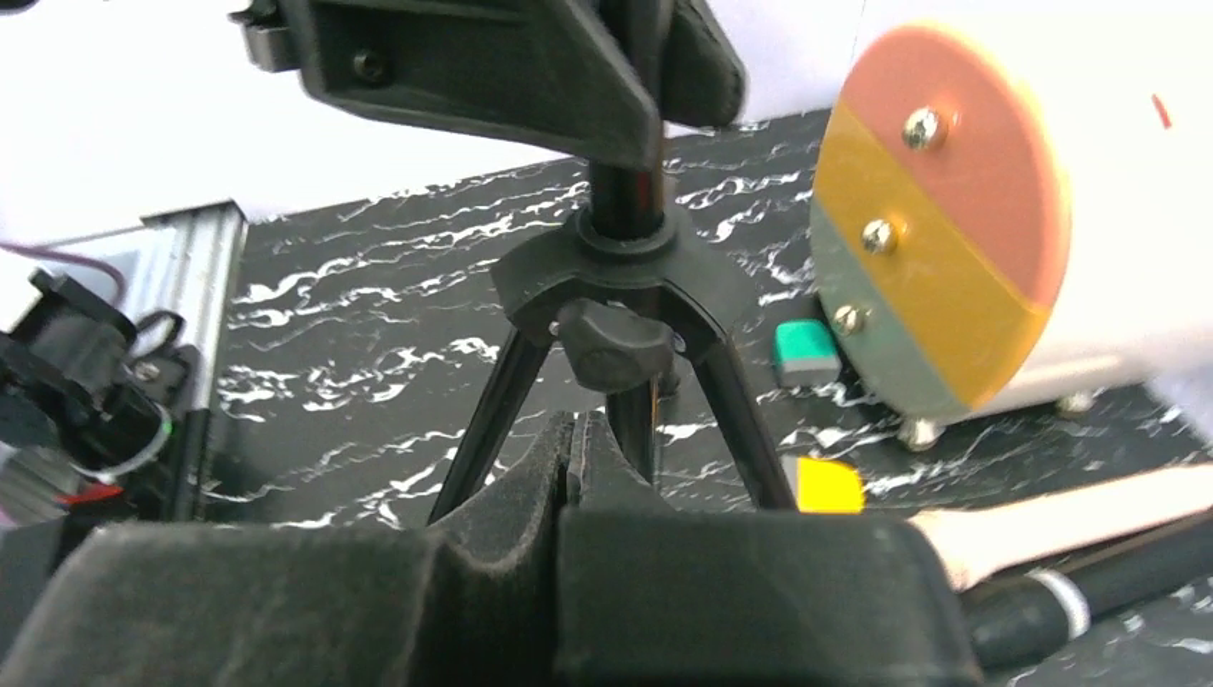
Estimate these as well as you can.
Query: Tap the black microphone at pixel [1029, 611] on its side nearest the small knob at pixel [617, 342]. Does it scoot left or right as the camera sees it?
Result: Right
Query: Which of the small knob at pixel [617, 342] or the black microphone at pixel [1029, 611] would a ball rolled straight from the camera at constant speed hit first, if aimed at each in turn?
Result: The small knob
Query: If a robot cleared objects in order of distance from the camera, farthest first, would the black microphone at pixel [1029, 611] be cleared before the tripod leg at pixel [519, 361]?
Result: Yes
